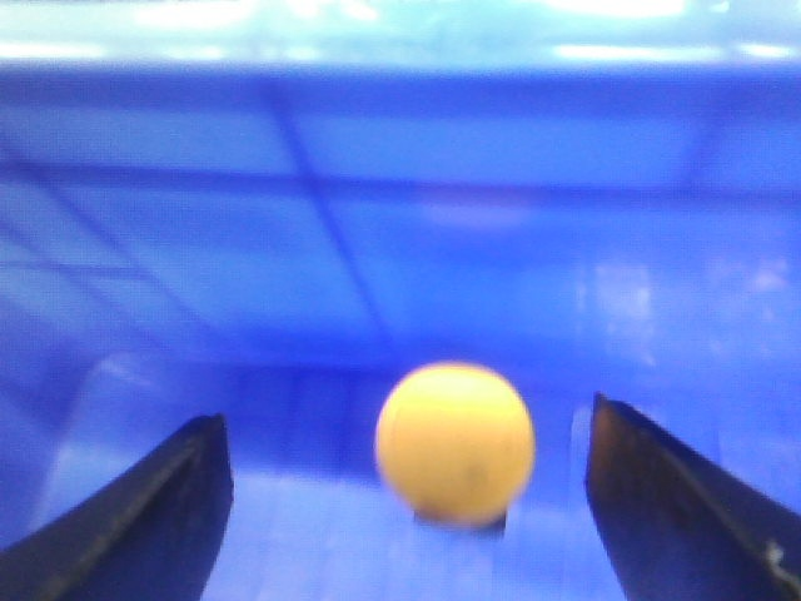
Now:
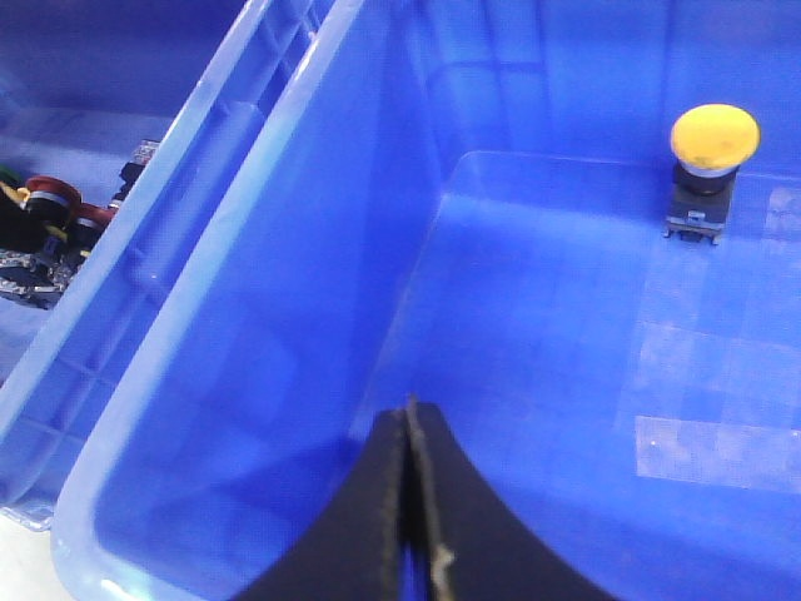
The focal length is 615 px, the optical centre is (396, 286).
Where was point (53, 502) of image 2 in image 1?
out of view
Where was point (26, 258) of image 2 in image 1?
out of view
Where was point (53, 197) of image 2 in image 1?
out of view
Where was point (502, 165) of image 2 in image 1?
[161, 381]
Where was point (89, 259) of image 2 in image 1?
out of view
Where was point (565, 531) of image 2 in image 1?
out of view
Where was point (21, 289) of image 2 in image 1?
out of view
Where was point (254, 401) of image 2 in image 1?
out of view
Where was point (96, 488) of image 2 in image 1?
out of view
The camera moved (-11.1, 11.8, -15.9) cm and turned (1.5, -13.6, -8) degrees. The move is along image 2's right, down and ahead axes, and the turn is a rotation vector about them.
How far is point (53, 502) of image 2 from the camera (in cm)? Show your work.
Same point in image 1: out of view, so can't triangulate
Estimated depth ≈ 25.8 cm
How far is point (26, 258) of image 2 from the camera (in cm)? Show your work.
Same point in image 1: out of view, so can't triangulate
Estimated depth ≈ 45.6 cm
